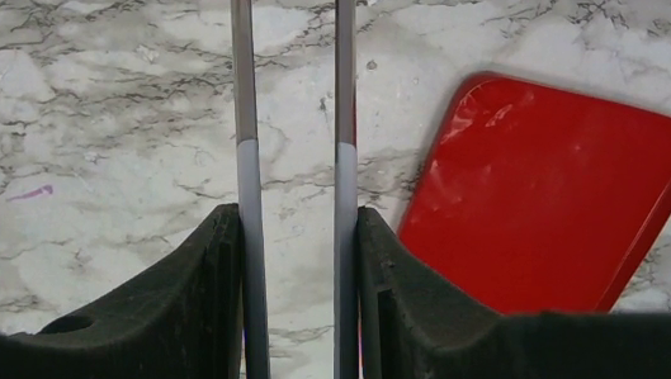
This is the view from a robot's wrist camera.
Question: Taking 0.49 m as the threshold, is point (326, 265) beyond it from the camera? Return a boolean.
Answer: false

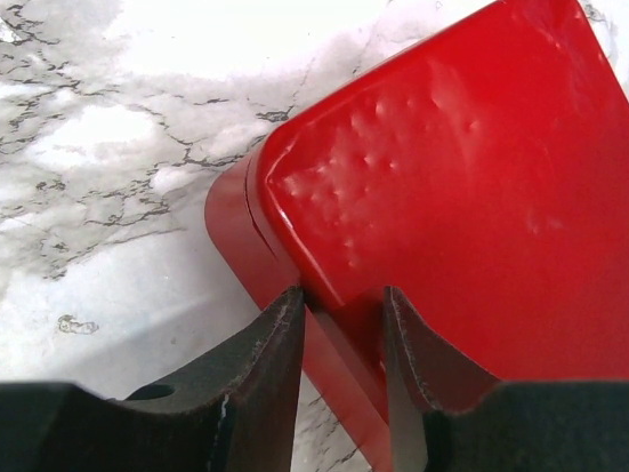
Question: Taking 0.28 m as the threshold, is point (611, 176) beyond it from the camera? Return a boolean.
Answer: false

